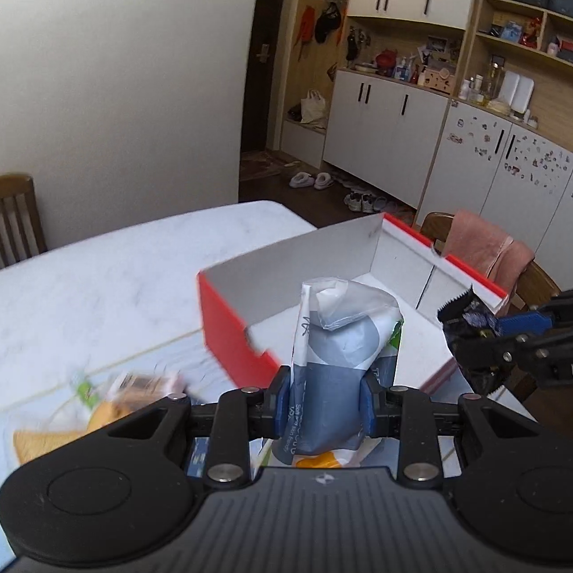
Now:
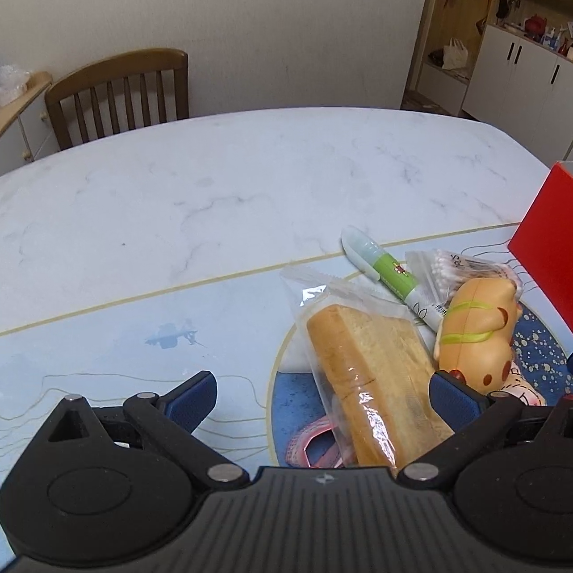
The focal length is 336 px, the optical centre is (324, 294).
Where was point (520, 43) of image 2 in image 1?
[369, 81]
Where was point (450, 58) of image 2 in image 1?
[308, 111]
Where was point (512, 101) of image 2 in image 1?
[367, 142]
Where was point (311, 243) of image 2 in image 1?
[52, 378]
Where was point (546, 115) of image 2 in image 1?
[401, 147]
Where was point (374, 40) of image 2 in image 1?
[200, 123]
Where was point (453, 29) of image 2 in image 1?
[308, 81]
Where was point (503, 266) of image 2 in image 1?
[167, 377]
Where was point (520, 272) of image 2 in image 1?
[211, 371]
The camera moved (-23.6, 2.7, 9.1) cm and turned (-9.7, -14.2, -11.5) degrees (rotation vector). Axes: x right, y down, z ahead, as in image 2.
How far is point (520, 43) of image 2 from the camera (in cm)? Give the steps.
Match in image 1: (369, 81)
Lens distortion: too large to triangulate
Estimated depth ≈ 146.9 cm
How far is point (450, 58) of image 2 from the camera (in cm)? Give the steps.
Match in image 1: (308, 111)
Lens distortion: too large to triangulate
Estimated depth ≈ 218.3 cm
